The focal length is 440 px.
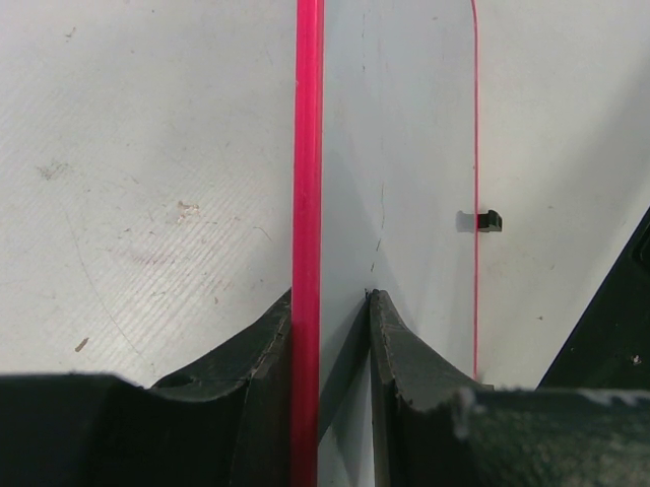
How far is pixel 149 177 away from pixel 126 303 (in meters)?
0.097

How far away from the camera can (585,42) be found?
418 millimetres

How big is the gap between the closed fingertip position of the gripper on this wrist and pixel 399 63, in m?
0.097

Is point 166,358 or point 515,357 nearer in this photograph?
point 166,358

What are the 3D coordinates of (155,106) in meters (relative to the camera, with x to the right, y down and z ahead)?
(-0.128, -0.105, 0.343)

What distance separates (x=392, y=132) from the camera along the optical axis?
0.165m

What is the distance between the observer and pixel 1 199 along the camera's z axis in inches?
12.74

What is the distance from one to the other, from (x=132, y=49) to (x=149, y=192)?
4.29 inches

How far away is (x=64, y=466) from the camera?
3.2 centimetres

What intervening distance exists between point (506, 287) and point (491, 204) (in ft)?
0.258

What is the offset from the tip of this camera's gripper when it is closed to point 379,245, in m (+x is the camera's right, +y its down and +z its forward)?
(0.015, -0.018, 0.003)

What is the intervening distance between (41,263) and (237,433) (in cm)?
32.7

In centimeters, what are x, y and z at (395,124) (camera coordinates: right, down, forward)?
(2.7, -4.6, 16.8)

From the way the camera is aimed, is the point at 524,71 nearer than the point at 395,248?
No

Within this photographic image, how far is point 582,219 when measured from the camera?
415mm

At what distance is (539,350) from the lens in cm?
40.4

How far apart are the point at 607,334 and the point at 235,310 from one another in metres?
0.360

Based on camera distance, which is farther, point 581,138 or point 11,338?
point 581,138

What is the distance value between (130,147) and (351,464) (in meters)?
0.296

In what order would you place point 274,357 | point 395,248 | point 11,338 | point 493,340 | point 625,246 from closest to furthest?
point 274,357
point 395,248
point 11,338
point 493,340
point 625,246

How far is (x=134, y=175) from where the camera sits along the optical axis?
0.340m

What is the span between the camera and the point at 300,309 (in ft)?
0.364

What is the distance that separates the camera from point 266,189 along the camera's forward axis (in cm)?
35.8

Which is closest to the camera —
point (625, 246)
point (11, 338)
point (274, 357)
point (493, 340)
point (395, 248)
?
point (274, 357)

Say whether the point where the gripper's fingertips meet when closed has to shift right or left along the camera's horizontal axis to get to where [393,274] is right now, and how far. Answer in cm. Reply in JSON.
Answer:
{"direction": "right", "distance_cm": 2.2}

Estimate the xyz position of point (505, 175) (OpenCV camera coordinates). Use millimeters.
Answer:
(168, -64, 399)

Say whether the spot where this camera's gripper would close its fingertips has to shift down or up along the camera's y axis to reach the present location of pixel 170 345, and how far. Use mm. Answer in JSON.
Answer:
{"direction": "down", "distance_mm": 60}
